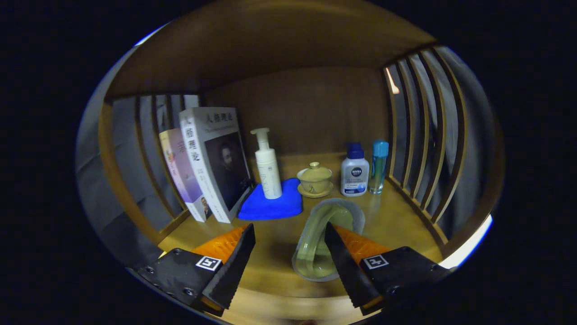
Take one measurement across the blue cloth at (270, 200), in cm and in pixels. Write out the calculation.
Real size ≈ 13.0 cm
Endpoints: (242, 205), (301, 195)
Size in the image = sqrt((301 - 242)^2 + (205 - 195)^2) = 60 px
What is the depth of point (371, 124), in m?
0.33
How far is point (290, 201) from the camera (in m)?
0.30
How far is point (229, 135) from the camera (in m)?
0.31
